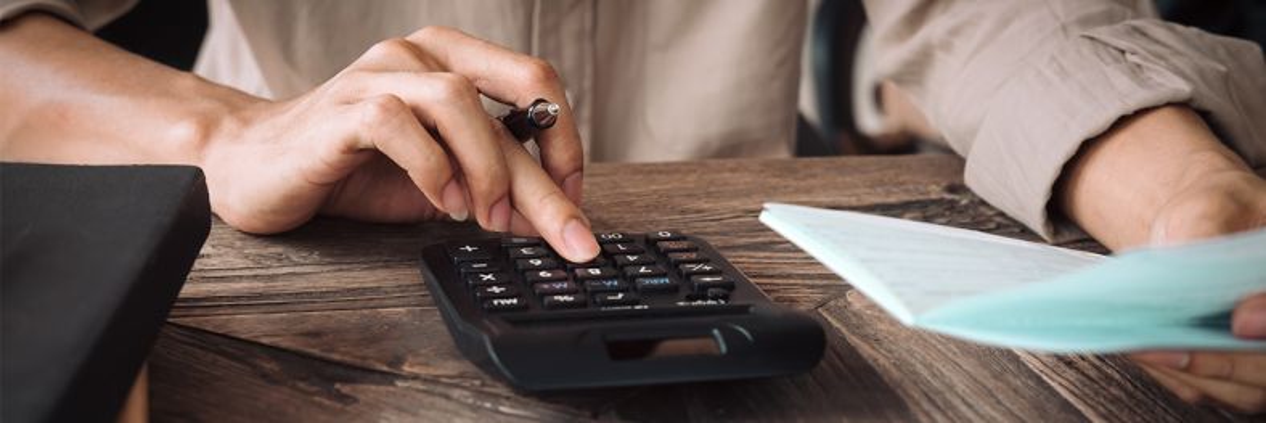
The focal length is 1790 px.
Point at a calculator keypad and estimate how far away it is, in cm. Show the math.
Position in the image: (593, 279)
Opposite edges: (458, 269), (738, 275)
Apparent span = √((738 - 458)² + (275 - 269)²) = 280 px
True span ≈ 9.8 cm
Distance = focal length · true span / apparent span = 1790 · 9.8 / 280 = 62.6 cm
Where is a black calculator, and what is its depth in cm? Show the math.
Position in the image: (614, 314)
Opposite edges: (431, 291), (823, 336)
Apparent span = √((823 - 431)² + (336 - 291)²) = 395 px
True span ≈ 12.9 cm
Distance = focal length · true span / apparent span = 1790 · 12.9 / 395 = 58.5 cm
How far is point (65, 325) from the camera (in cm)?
50.1
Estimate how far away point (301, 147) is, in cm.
67.6
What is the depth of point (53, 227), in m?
0.549
